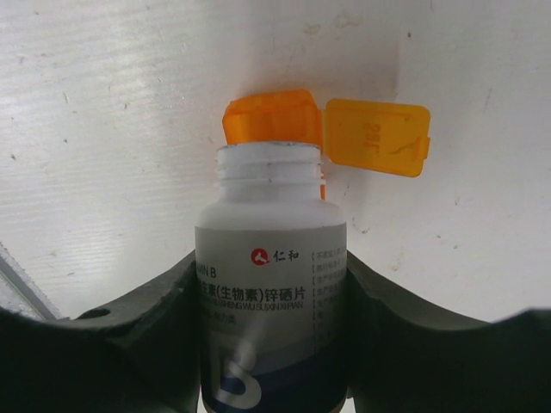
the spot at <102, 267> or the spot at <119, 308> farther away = The spot at <102, 267>.
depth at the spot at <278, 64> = 14.1 cm.
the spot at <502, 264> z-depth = 22.2 cm.
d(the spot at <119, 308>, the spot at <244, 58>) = 10.8 cm.
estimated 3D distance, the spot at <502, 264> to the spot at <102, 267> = 26.1 cm.
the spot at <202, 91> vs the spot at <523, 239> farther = The spot at <523, 239>.
